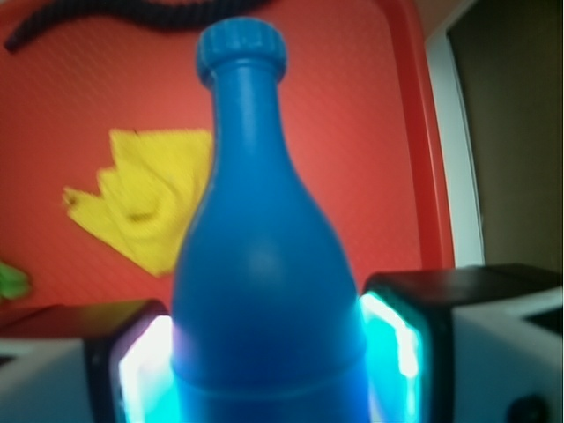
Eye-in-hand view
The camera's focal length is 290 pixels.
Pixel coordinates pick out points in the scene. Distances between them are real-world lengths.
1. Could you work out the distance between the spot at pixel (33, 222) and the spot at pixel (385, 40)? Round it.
They're about 31 cm apart.
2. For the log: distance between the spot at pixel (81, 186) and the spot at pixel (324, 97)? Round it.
Somewhere around 20 cm.
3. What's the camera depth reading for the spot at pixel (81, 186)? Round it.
Its depth is about 21 cm.
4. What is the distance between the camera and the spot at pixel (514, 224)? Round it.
19 cm.
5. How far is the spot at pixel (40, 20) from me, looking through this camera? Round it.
Depth: 20 cm.
